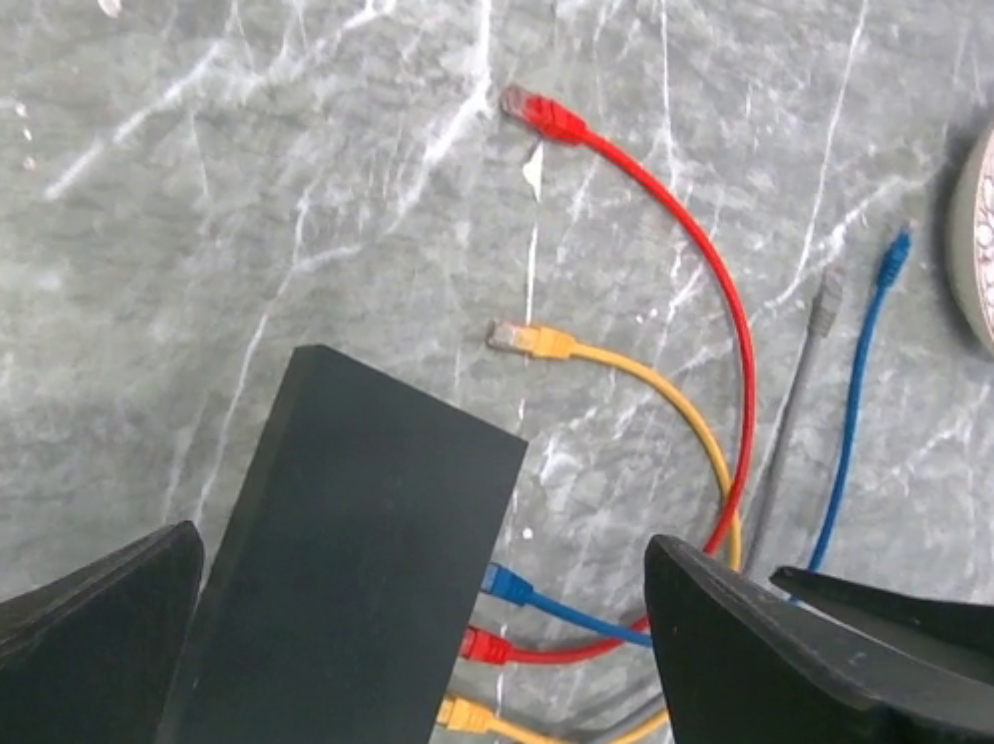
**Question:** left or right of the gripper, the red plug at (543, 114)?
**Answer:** right

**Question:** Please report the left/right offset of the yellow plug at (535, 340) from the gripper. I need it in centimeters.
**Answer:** right by 4.1 centimeters

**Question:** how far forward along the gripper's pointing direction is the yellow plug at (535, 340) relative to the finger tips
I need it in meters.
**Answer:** 0.172 meters

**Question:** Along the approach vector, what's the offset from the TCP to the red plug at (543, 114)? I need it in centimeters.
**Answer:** 24.2 centimeters

